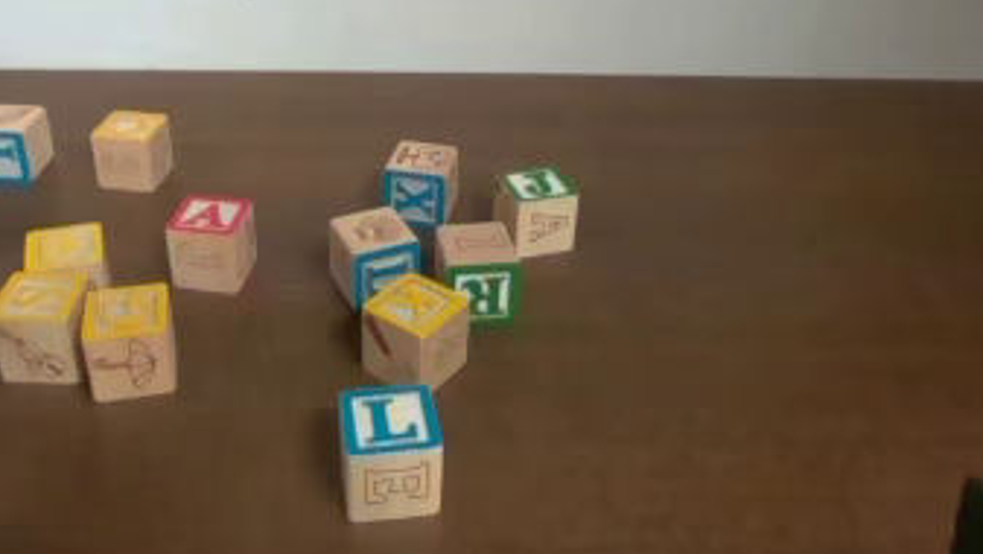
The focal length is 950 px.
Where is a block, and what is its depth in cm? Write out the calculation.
Pixel: (392, 418)
Opposite edges: (387, 389), (397, 517)
Size in the image = sqrt((397 - 387)^2 + (517 - 389)^2) = 128 px
True size: about 4.1 cm
Distance from the camera = focal length * true size / size in the image = 950 * 4.1 / 128 = 30.4 cm
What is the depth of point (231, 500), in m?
0.315
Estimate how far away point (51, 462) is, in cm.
32.8
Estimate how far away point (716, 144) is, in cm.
54.8
